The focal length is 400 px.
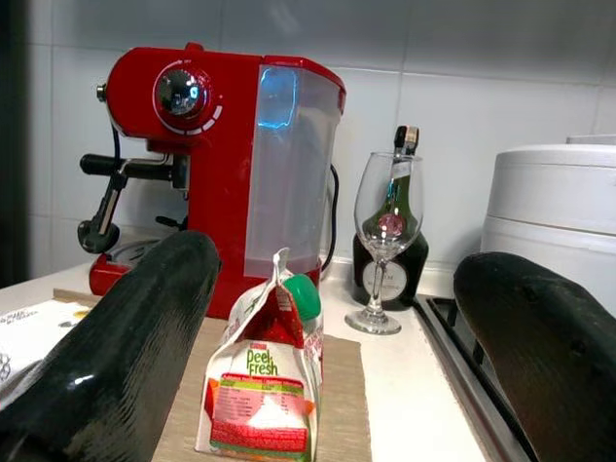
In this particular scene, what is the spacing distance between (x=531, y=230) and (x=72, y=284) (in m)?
0.51

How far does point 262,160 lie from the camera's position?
0.40 m

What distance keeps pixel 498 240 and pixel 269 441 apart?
0.30 m

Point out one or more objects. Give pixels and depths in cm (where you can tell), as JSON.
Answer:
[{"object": "red coffee machine", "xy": [215, 168], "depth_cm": 39.8}, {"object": "wine glass", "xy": [388, 242]}]

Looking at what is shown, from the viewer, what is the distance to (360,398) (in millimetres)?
291

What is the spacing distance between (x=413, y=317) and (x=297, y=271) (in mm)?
162

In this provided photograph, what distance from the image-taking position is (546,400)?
0.07 metres

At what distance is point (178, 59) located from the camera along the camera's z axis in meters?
0.39

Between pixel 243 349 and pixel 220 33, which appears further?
pixel 220 33

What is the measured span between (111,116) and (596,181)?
1.508ft

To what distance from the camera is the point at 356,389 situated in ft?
0.99

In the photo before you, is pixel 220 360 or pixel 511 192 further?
pixel 511 192

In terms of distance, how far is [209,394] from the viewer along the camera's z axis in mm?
212

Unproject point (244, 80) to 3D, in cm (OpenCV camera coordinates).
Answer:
(-6.3, -14.9, 38.7)

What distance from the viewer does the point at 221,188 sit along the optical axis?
40.0cm

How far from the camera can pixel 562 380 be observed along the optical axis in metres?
0.07

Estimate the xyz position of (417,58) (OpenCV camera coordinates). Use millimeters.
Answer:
(157, -245, 558)

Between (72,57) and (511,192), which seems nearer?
(511,192)
